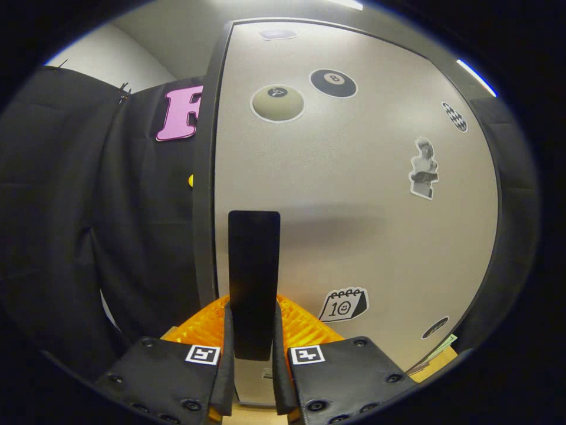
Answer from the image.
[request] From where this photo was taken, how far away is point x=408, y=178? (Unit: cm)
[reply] 13.3 centimeters
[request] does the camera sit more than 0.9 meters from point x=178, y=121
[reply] no
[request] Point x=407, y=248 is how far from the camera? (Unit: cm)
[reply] 13.6 centimeters
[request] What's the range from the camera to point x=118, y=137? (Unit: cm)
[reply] 50.9 centimeters
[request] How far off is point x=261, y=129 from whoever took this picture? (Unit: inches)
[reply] 5.2 inches
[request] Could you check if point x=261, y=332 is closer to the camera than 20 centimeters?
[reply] yes
